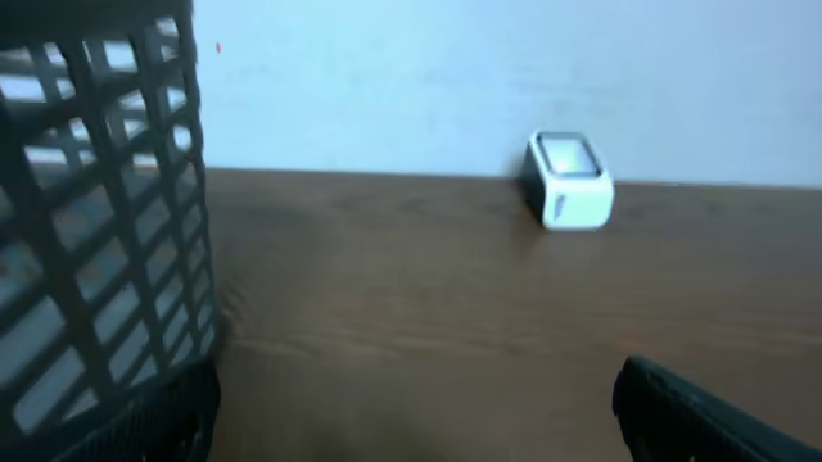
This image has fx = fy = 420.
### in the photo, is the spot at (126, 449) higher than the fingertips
No.

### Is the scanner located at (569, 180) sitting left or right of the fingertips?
The answer is right.

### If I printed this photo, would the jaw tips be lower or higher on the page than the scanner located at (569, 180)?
The jaw tips are lower in the photo.

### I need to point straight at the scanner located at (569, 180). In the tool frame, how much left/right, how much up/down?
You'd move 0.180 m right and 0.088 m down.

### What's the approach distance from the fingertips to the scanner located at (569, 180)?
0.394 m forward.

